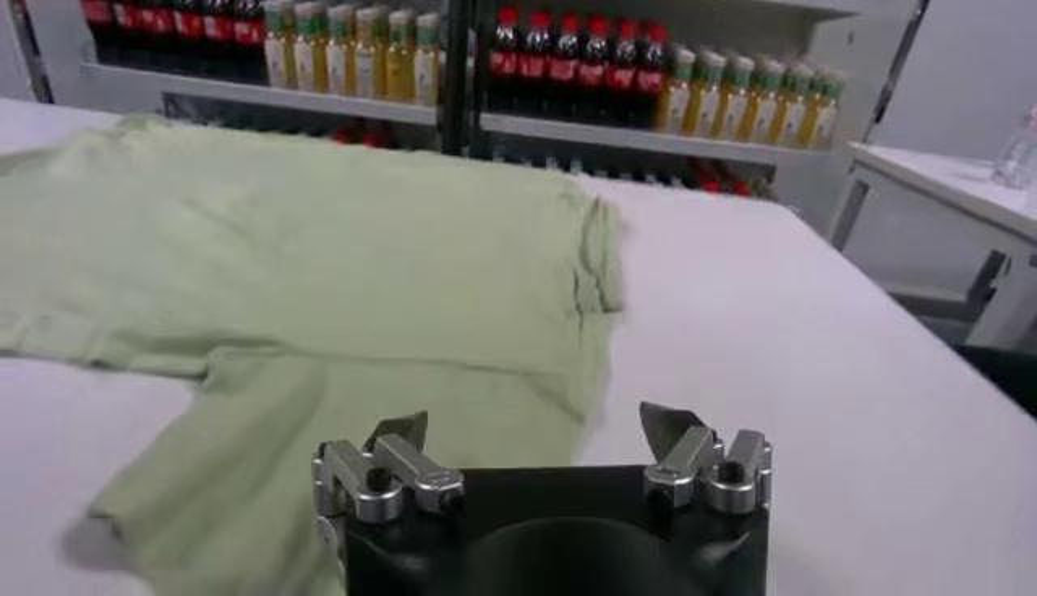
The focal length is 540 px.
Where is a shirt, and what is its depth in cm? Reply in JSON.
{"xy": [326, 243], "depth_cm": 42.6}
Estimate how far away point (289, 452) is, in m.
0.24
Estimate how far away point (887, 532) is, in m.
0.24
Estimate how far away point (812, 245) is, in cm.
55.4
